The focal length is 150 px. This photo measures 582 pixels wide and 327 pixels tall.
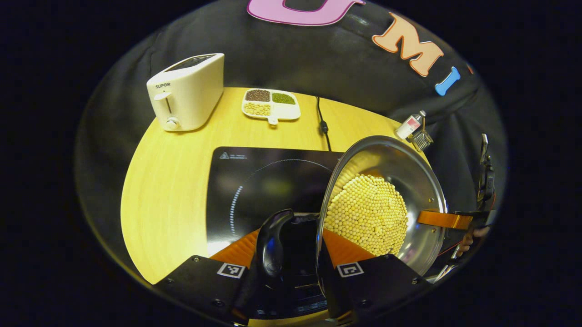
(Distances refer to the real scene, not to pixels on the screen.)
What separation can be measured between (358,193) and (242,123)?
0.289 meters

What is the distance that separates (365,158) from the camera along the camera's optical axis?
0.175 m

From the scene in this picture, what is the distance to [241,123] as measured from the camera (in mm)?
308

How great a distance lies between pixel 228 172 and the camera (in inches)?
7.91

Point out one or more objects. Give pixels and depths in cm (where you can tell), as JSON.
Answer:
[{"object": "bottle", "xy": [408, 126], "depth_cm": 42.2}, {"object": "white toaster", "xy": [186, 93], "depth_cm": 17.4}, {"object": "small wire holder", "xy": [422, 139]}, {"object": "pot", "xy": [408, 182], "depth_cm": 19.2}, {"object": "induction cooktop", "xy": [254, 190], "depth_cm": 19.8}]

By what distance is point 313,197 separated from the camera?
0.698 feet

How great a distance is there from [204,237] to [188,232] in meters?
0.031

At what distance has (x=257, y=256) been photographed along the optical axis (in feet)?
0.283

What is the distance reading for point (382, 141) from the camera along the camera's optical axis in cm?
16.0

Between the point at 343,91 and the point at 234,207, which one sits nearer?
the point at 234,207

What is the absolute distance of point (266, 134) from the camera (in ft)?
1.012

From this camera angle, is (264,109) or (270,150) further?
(264,109)

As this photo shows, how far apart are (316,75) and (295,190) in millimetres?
411

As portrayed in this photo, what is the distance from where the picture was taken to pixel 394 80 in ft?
1.124

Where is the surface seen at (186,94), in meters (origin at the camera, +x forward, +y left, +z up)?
(0.176, 0.187, 0.148)

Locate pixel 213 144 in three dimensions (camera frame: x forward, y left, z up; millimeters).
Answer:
(262, 159, 55)

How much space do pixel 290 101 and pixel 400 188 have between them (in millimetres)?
376

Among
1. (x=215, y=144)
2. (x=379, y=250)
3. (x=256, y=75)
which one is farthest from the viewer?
(x=256, y=75)
